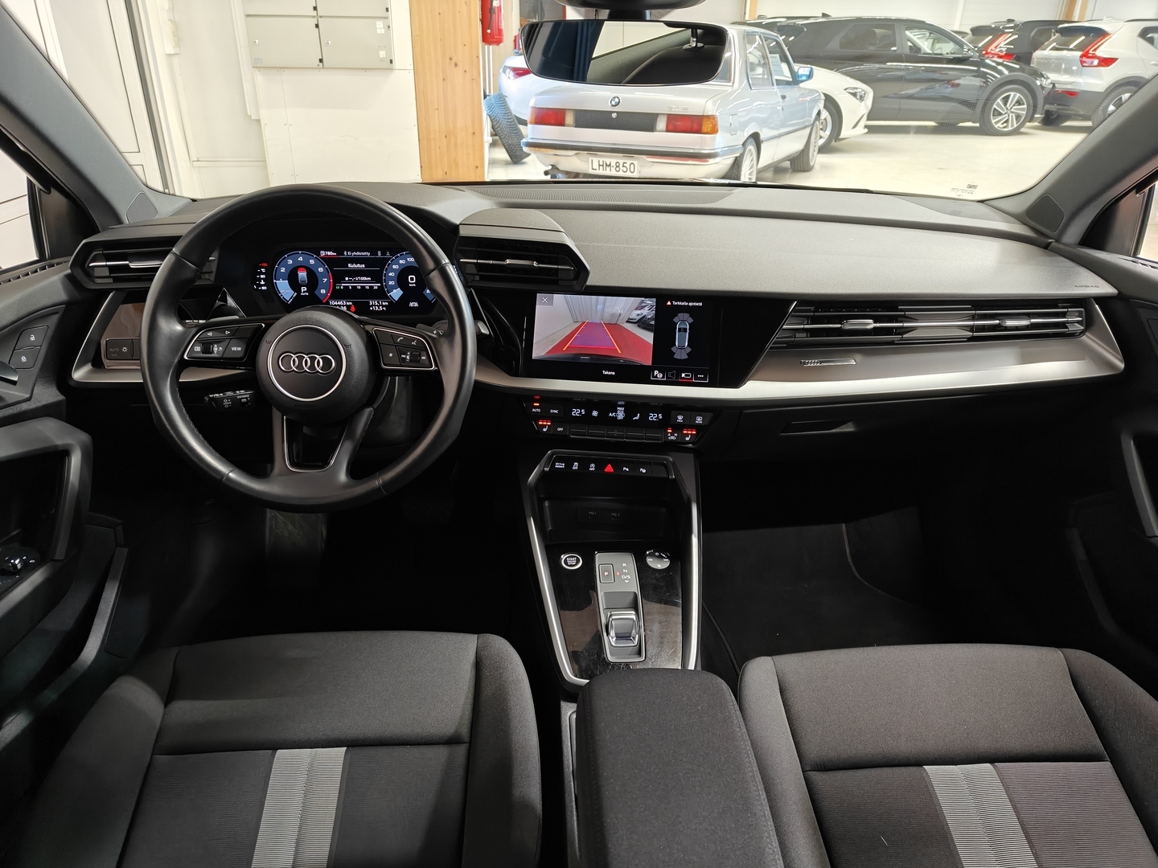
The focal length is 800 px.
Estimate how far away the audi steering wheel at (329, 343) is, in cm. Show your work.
Edges: (141, 347), (476, 347)
Actual size ≈ 39.0 cm
Size in the image = 476 − 141 = 335 px
Depth = focal length × actual size ÷ size in the image = 800 × 39.0 ÷ 335 = 93.1 cm
